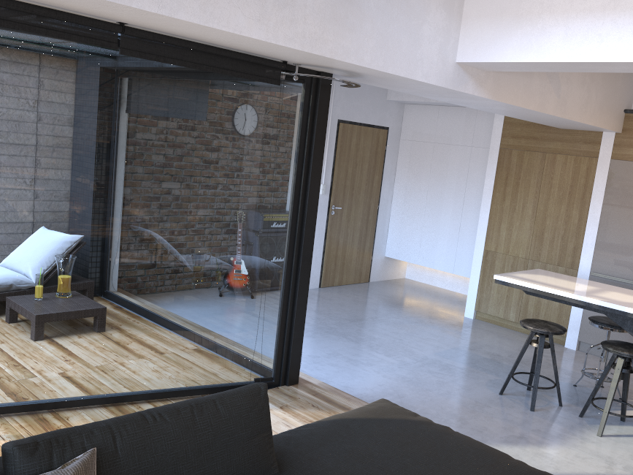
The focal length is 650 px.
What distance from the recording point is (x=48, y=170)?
343 centimetres

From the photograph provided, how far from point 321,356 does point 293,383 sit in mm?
1275

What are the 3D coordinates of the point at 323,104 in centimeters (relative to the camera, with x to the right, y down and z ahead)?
(4, -83, 407)

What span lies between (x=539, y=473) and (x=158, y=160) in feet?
8.31

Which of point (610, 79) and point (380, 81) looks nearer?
point (380, 81)

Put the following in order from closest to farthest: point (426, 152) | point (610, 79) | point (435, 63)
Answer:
point (435, 63)
point (610, 79)
point (426, 152)

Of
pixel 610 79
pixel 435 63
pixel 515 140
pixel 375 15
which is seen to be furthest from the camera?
pixel 515 140

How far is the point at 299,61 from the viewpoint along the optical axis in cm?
363

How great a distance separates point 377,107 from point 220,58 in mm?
5225

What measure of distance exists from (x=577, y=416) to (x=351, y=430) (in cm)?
275

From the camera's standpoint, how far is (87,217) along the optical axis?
3565 millimetres

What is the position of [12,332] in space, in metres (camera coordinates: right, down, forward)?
(-1.62, 0.51, 3.49)

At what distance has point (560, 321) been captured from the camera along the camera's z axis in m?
6.78

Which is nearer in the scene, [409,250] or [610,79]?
[610,79]

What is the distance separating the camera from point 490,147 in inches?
288

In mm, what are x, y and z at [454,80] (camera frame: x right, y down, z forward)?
(886, -1010, 4155)

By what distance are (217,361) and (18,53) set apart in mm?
2064

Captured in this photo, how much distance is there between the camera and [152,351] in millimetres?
3876

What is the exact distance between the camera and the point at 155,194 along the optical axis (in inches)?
146

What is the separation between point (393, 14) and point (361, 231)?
515 centimetres

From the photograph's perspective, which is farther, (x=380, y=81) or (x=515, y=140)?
(x=515, y=140)

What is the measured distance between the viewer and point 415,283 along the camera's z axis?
9.21 metres

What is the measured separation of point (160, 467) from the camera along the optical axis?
6.79 feet
